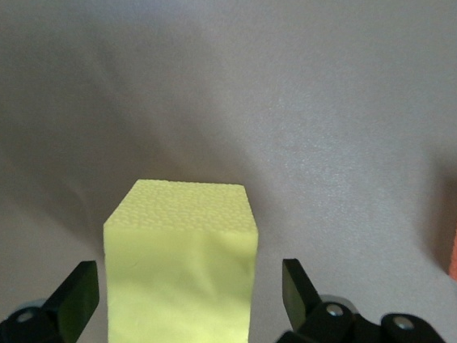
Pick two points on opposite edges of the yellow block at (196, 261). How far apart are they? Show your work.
Real size ≈ 5.7 cm
Opposite edges: (105, 261), (254, 261)
Size in the image = 254 − 105 = 149 px
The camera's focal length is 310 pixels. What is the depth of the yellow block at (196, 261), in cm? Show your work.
Depth = focal length × real size ÷ size in the image = 310 × 5.7 ÷ 149 = 11.9 cm
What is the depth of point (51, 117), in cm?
16.8
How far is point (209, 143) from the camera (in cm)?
17.1
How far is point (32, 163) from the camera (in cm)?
17.3
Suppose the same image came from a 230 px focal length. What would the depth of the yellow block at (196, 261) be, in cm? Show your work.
Depth = focal length × real size ÷ size in the image = 230 × 5.7 ÷ 149 = 8.8 cm
